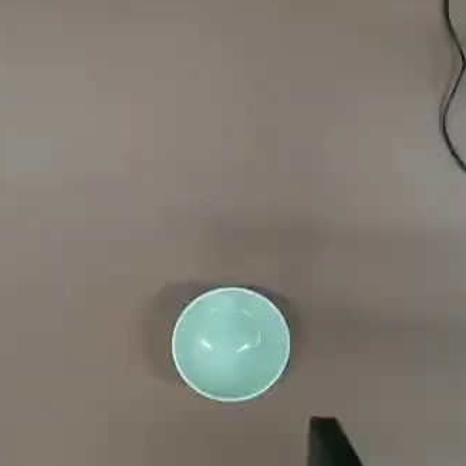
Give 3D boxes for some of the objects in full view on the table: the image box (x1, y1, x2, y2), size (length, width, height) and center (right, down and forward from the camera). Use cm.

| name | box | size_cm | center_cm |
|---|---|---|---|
| light green bowl | [172, 287, 290, 402] | [11.9, 11.6, 4.6] | [-0.4, 11.6, 59.3] |

